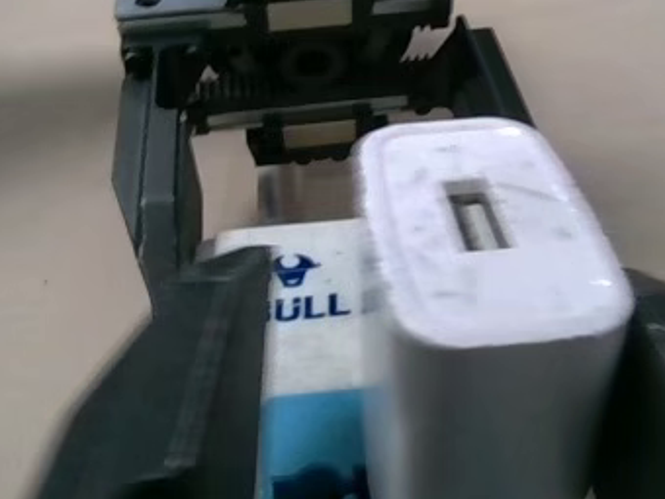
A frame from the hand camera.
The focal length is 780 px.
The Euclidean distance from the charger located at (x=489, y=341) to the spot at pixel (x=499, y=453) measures 15mm.
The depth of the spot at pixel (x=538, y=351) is 71mm.
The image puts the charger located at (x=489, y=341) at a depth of 70mm.
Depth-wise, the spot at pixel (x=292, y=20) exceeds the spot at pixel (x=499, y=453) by 85mm.
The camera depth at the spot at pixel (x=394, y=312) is 74mm.
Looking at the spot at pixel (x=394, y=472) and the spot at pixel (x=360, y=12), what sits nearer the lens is the spot at pixel (x=394, y=472).
